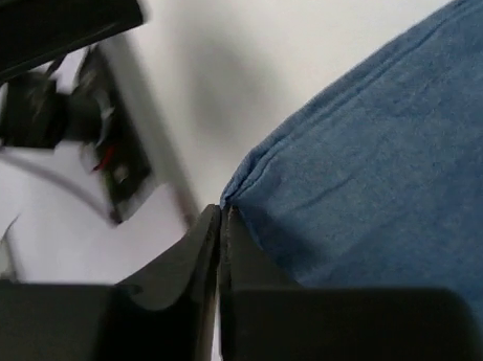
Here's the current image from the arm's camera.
Measure the sideways offset of the blue cloth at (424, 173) from the jaws. [meters] Count left as positive.

-0.088

How far in front of the tool tip does the blue cloth sit along the approach axis, ignoring sideways offset? [meters]

0.032

